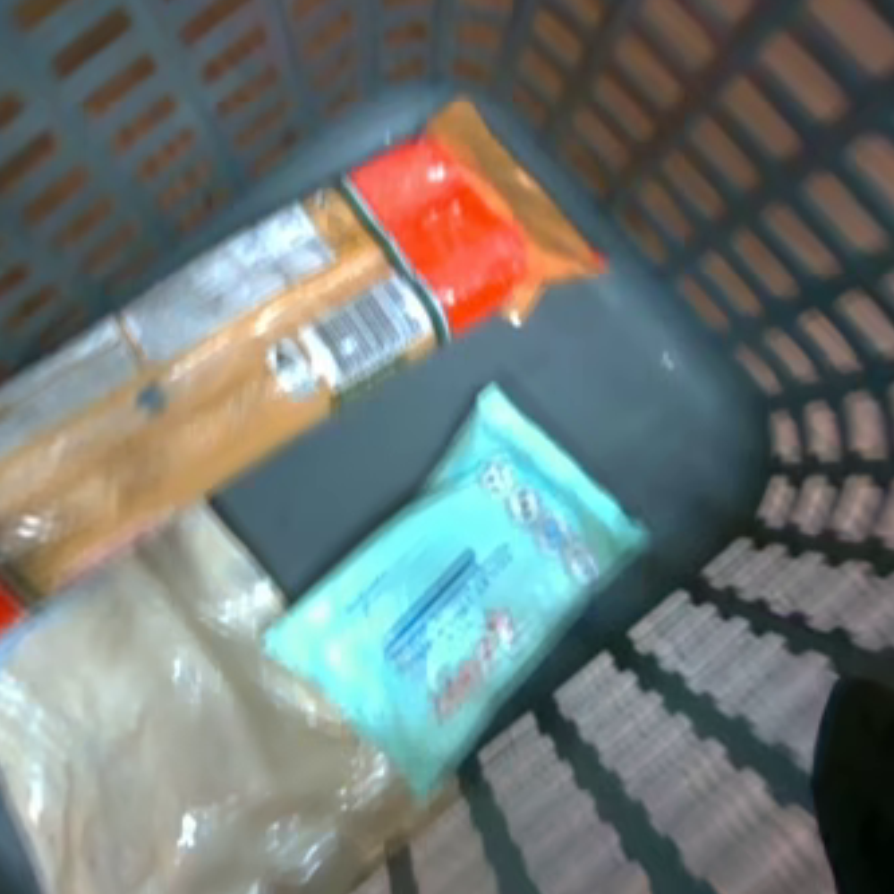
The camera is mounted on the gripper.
At its longest, the teal packet measures roughly 13.4 cm.
The teal packet has a width of 7.8 cm.
